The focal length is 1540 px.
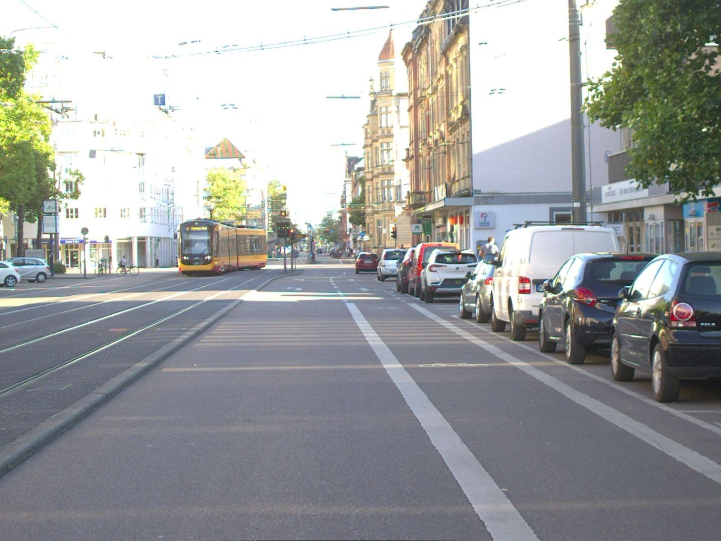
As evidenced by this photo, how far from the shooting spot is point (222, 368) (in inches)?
797

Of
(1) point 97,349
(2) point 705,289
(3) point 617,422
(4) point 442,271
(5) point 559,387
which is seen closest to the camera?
(3) point 617,422

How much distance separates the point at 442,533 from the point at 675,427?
5.31m

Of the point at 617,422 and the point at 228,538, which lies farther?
the point at 617,422

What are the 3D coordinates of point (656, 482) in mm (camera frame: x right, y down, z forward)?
(2024, 1441, 10601)

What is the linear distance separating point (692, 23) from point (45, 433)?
62.8 feet

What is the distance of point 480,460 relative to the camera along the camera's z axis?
1152 cm

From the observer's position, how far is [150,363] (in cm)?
1989

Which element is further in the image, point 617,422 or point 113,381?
point 113,381

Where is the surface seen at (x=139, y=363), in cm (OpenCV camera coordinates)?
(-286, 120, 1995)

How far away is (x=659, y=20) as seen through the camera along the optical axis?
30.2 m

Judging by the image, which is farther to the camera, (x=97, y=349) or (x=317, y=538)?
(x=97, y=349)

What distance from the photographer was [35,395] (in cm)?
1648

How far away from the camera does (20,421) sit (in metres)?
13.8

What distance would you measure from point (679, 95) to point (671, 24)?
7.95 ft

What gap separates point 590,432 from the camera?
13232 mm

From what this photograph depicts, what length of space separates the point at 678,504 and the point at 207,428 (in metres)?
5.21

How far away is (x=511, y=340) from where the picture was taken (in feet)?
84.8

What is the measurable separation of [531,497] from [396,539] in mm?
1663

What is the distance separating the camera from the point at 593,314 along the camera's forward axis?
19899 millimetres

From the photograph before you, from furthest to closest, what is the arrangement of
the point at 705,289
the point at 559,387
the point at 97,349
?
1. the point at 97,349
2. the point at 559,387
3. the point at 705,289

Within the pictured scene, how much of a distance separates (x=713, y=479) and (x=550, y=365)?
9657 millimetres

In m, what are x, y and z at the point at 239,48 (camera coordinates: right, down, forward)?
(-3.39, -6.16, 43.00)
